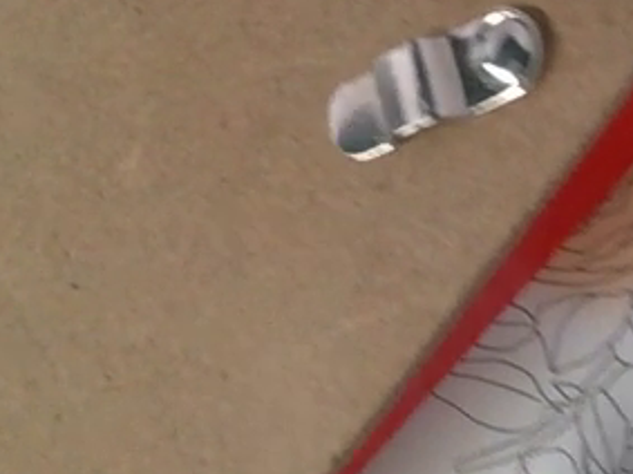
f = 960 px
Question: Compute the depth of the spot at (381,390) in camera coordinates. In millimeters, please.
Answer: Maybe 92 millimeters.

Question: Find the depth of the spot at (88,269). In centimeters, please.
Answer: The depth is 12 centimeters.

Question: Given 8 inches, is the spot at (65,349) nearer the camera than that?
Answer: yes

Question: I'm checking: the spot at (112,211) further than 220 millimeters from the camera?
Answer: no

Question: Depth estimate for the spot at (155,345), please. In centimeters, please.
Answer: Approximately 11 centimeters.

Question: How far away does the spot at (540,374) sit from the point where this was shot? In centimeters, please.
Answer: Roughly 10 centimeters.

